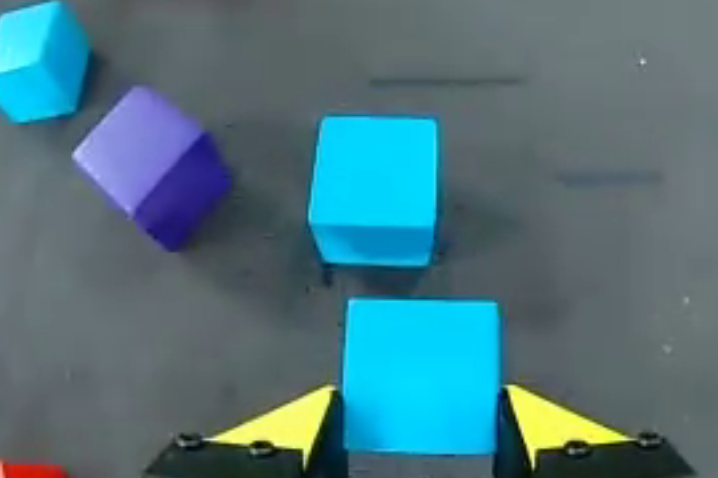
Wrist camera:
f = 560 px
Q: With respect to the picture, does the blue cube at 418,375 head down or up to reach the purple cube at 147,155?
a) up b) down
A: a
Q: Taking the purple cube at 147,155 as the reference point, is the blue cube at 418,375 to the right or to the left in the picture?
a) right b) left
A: a
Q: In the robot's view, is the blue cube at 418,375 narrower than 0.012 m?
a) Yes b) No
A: b
